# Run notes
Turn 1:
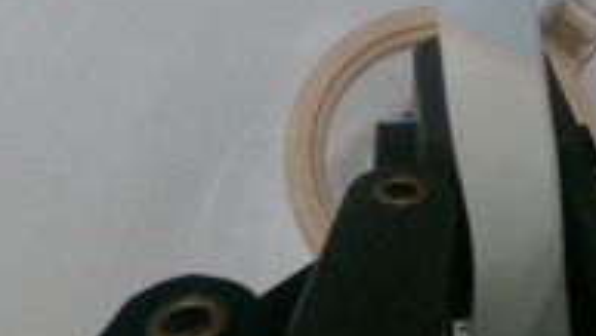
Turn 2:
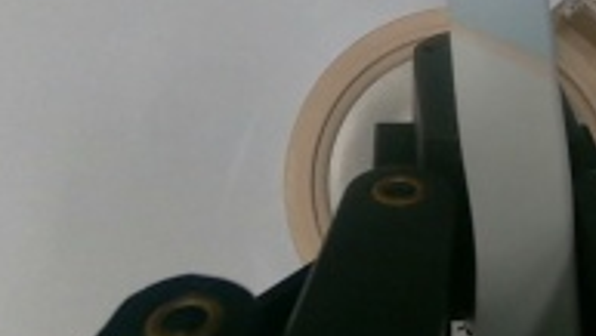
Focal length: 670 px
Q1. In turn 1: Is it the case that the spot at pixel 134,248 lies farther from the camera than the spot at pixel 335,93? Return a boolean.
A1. true

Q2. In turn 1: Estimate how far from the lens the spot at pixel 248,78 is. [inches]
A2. Approximately 10.6 in.

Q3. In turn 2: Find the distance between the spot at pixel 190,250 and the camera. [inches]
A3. It's roughly 10.0 in from the lens.

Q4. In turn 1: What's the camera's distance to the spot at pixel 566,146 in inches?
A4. About 3.3 in from the camera.

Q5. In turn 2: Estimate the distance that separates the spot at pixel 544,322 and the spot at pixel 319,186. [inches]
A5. Roughly 3.3 in.

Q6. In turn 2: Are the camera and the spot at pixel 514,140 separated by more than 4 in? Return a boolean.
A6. false

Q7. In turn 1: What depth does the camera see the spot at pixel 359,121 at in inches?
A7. 6.9 in or so.

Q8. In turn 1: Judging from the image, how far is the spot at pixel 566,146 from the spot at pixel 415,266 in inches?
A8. Close to 1.2 in.

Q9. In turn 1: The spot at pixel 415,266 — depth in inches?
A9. I'd say 2.6 in.

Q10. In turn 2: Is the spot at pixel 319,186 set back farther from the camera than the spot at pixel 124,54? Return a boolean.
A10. false

